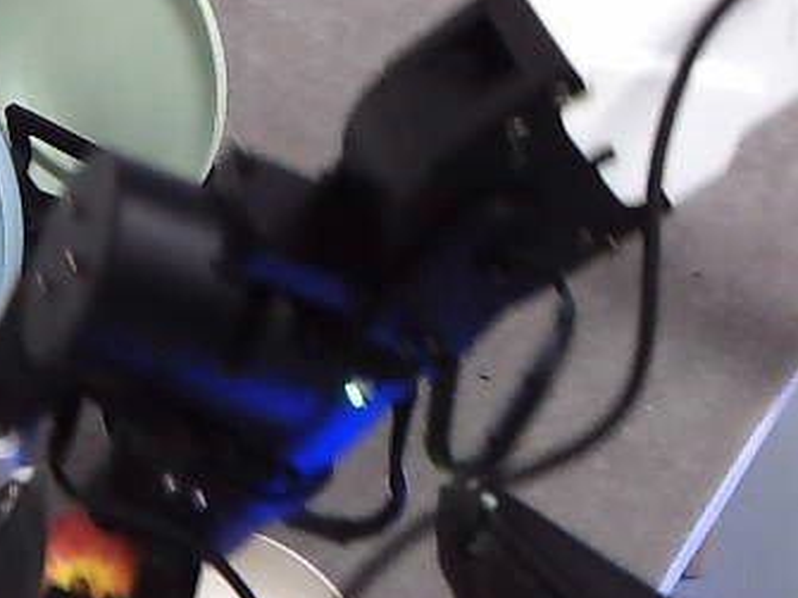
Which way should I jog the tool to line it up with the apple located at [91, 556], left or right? Confirmed: left.
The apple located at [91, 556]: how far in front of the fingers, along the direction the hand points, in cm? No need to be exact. About 18 cm along the axis.
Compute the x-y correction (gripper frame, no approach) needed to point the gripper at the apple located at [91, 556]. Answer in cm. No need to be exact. Move the gripper 5 cm left and 13 cm down.
